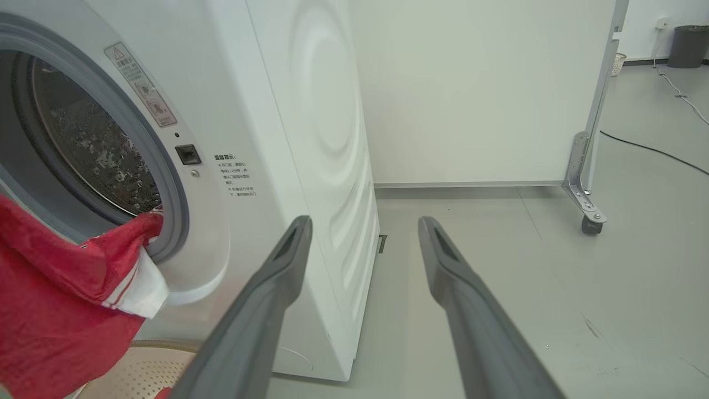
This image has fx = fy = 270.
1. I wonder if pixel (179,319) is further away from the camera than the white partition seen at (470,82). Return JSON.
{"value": false}
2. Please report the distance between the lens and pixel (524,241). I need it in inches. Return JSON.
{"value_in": 30.4}
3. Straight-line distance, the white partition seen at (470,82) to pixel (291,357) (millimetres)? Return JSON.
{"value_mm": 812}
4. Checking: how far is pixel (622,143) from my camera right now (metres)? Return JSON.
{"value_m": 1.159}
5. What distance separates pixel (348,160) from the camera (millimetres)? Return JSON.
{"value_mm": 533}
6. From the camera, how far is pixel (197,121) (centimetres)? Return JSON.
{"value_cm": 24.3}
